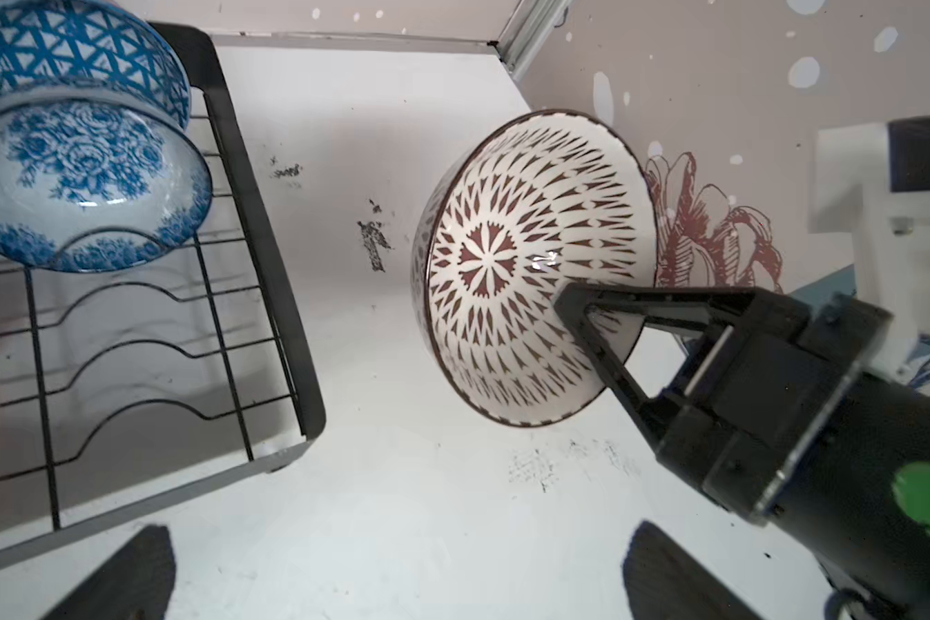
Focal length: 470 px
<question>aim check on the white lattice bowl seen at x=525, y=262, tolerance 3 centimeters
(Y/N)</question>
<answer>N</answer>
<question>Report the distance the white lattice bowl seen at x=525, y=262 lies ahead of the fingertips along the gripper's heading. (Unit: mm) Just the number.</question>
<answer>144</answer>
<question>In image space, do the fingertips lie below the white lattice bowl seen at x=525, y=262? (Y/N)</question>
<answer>Y</answer>
